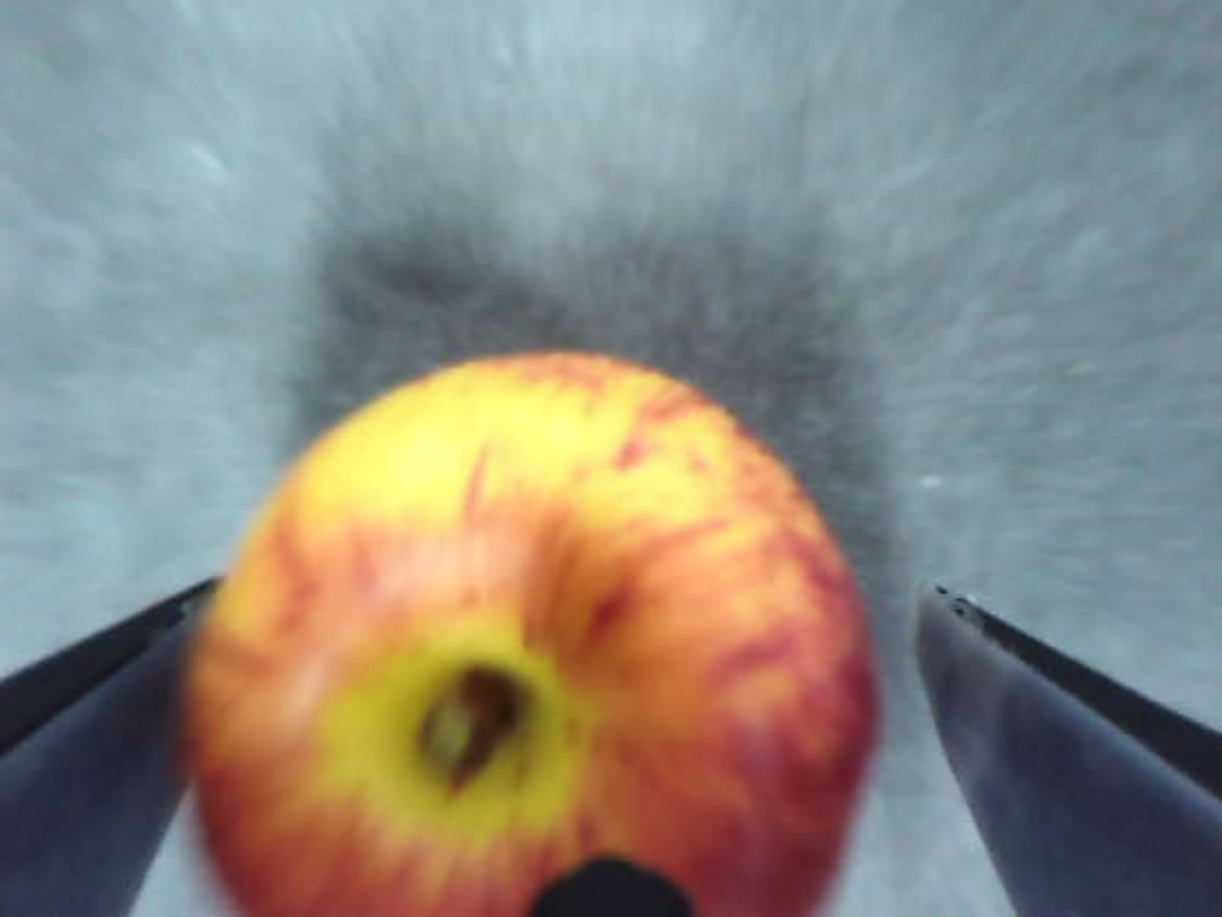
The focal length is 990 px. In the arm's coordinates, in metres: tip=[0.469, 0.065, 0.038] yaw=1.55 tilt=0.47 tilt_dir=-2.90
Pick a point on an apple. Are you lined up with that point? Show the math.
Apple: pixel (530, 649)
Going straight down, the gripper lands at: (596, 606)
Error right in the image ≈ 0.000 m
Error up in the image ≈ 0.001 m
Image right, in the arm's axes = (cos(yaw), sin(yaw)) = (cos(1.55), sin(1.55)) = (0.021, 1.000)
Image up, in the arm's axes = (-sin(yaw), cos(yaw)) = (-1.000, 0.021)
Move = error right * image right + error up * image up = 0.000 * (0.021, 1.000) + 0.001 * (-1.000, 0.021) = (-0.001, 0.000) m
Target = tip + move = (0.469, 0.065) + (-0.001, 0.000) = (0.468, 0.065) m
Distance to move = sqrt((-0.001)^2 + 0.000^2) = 0.001 m
Lined up (within 0.02 m)? 0.001 < 0.02, so yes
